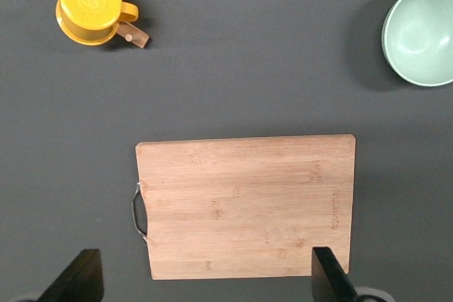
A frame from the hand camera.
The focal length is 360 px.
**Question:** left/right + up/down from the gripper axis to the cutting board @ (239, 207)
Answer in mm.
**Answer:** right: 23 mm, down: 88 mm

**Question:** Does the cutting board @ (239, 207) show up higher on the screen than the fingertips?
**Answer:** yes

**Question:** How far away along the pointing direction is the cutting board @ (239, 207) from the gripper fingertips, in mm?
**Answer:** 398 mm

